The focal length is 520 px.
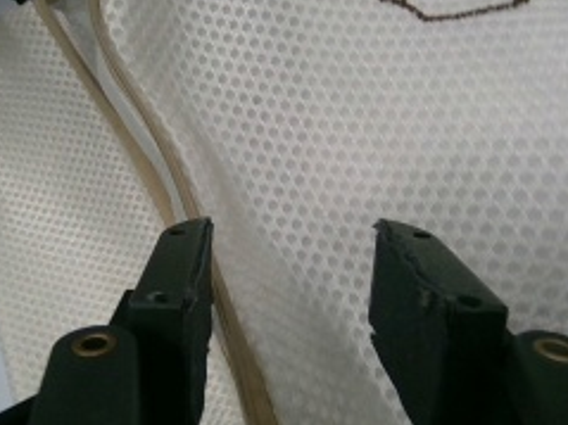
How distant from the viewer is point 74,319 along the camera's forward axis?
0.200 metres

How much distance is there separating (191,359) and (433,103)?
120 millimetres

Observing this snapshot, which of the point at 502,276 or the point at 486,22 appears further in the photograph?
the point at 486,22

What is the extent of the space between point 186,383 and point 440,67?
0.132 meters

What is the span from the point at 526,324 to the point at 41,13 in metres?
0.236

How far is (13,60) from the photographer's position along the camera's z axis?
0.772 ft

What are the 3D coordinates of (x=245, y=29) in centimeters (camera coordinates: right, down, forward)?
(-1.3, -6.2, 17.5)

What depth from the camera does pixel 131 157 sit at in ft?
0.719

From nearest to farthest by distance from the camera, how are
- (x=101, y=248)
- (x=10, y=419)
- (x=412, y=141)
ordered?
(x=10, y=419)
(x=412, y=141)
(x=101, y=248)

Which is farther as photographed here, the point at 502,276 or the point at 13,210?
the point at 13,210

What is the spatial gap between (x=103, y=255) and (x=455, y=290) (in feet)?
0.554

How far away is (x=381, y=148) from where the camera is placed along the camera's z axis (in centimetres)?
16.1

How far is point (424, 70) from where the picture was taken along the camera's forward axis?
0.166m

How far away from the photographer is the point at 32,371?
0.623ft

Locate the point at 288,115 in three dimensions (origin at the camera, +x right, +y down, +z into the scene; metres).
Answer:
(0.001, -0.032, 0.169)

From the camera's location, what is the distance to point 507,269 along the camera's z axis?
0.434 ft

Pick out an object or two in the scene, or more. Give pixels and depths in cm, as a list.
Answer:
- zipper (143,160): 21.7 cm

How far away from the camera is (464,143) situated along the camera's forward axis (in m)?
0.155
